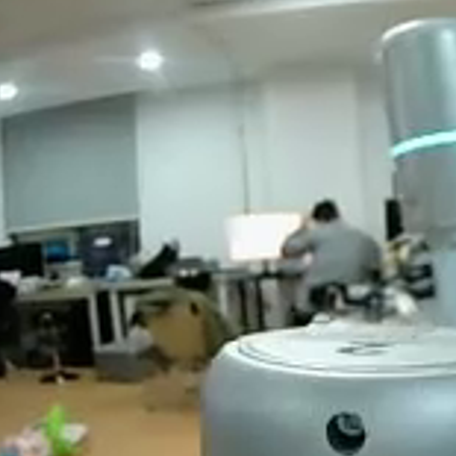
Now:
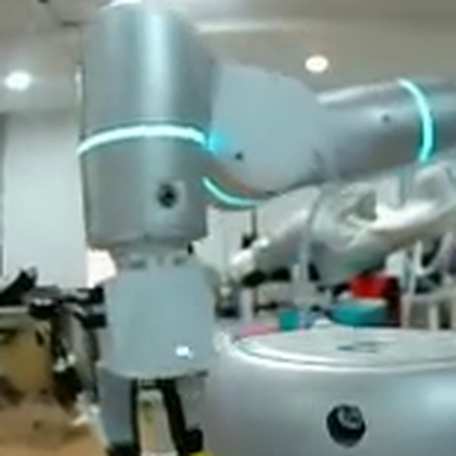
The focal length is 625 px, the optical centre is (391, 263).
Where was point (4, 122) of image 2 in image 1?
[134, 101]
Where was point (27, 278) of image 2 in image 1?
[171, 250]
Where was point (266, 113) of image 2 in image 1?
out of view
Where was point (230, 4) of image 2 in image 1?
out of view
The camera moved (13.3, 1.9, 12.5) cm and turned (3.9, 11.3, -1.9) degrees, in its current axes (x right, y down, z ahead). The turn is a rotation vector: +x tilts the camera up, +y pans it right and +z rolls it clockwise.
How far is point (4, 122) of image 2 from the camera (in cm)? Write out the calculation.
In image 1: (134, 101)
Lens distortion: too large to triangulate
Depth by eye ≈ 446.4 cm
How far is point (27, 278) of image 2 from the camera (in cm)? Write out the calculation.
In image 1: (171, 250)
Lens distortion: too large to triangulate
Depth by eye ≈ 445.5 cm
